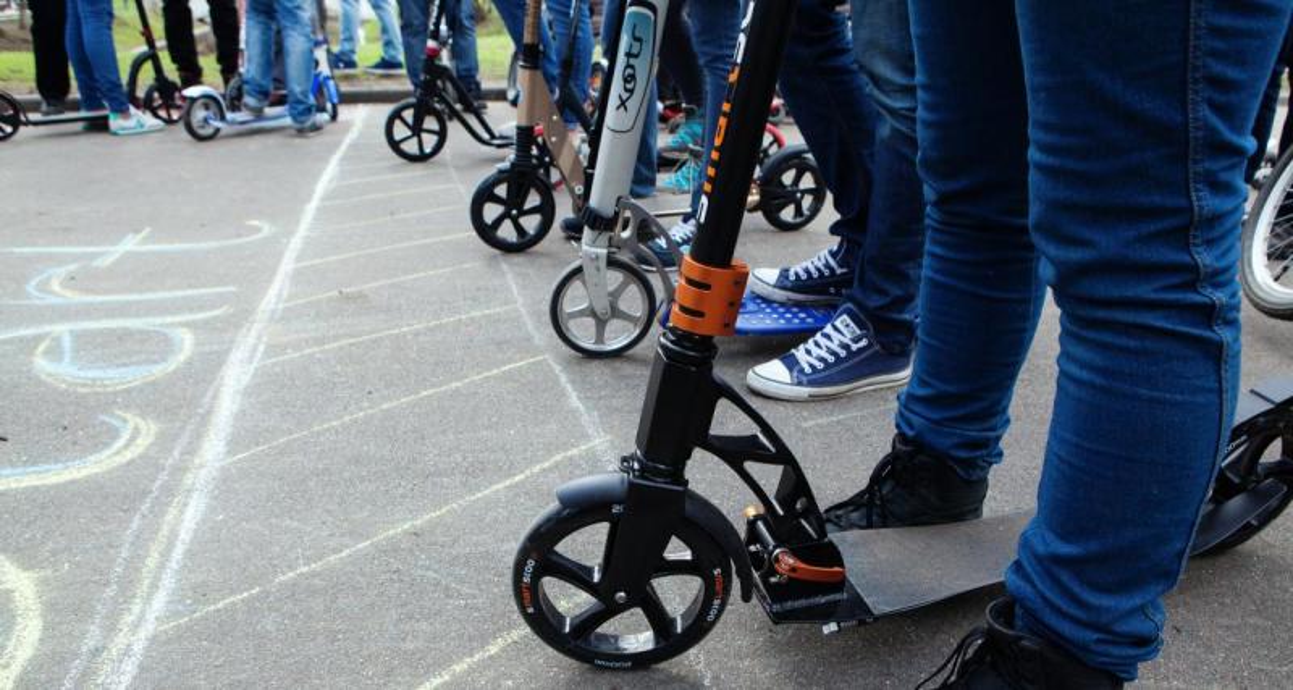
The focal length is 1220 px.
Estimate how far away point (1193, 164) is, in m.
0.86
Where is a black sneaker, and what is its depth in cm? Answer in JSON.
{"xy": [909, 493], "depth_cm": 127.7}
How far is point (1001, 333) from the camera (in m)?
1.20
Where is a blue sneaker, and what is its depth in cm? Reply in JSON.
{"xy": [831, 364], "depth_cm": 174.7}
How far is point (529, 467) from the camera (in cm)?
154.0
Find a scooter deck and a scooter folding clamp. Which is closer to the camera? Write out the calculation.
Scooter deck: at (910, 569), depth ~ 120.9 cm
Scooter folding clamp: at (708, 298), depth ~ 101.8 cm
Compare the depths: 101.8 < 120.9
Answer: scooter folding clamp
